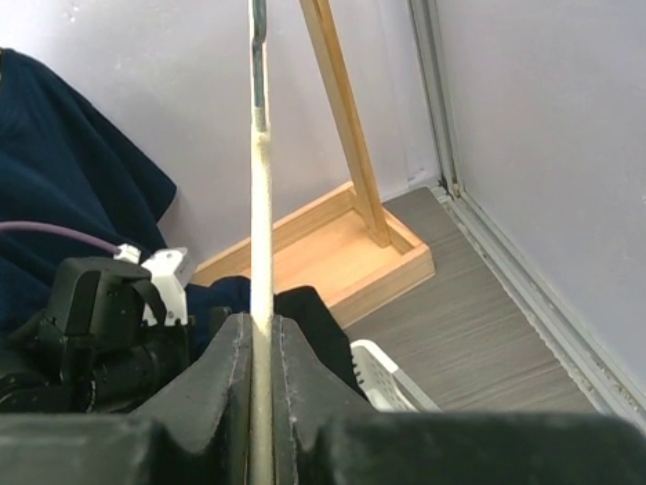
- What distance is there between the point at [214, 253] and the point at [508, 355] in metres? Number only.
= 0.531
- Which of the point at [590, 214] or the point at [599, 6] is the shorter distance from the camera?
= point at [599, 6]
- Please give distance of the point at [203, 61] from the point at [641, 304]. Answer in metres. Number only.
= 0.623
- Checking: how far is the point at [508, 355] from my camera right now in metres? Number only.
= 0.666
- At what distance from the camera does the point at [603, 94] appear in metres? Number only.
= 0.503
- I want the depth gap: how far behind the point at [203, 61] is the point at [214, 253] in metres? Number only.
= 0.195
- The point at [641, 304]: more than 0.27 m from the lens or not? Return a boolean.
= true
